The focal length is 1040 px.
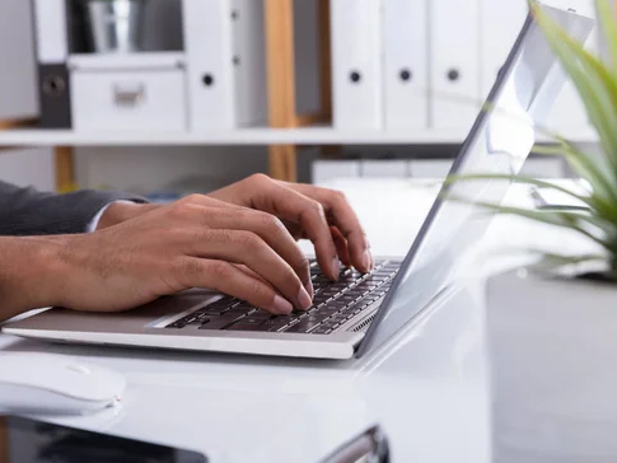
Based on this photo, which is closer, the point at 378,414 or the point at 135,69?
the point at 378,414

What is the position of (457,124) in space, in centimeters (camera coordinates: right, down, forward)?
(32, -23, 225)

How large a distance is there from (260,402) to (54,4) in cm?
212

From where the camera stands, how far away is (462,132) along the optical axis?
2.24 metres

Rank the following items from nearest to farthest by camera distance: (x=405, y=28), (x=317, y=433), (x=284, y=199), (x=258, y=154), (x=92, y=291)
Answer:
(x=317, y=433), (x=92, y=291), (x=284, y=199), (x=405, y=28), (x=258, y=154)

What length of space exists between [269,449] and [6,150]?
2.44 meters

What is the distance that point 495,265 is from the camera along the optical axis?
3.33 feet

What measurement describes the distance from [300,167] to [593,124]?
233 centimetres

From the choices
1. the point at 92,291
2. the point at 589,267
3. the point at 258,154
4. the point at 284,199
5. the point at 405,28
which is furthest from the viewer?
the point at 258,154

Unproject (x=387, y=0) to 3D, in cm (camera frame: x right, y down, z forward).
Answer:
(17, -49, 221)

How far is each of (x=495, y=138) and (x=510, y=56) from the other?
80 millimetres

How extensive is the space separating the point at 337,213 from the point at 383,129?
1343 mm

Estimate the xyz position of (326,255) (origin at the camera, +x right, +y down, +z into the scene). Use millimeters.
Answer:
(16, 21, 908)

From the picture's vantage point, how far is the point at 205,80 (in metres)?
2.41

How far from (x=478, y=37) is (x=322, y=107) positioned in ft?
2.01

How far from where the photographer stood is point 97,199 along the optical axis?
42.9 inches

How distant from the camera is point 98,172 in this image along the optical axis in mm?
3005

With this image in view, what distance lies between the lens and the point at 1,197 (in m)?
1.18

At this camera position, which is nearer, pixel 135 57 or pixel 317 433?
pixel 317 433

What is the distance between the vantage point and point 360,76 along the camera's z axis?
2.26 meters

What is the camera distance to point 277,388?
624mm

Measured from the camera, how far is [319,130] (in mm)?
2335

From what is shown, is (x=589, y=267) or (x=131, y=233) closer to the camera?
(x=589, y=267)
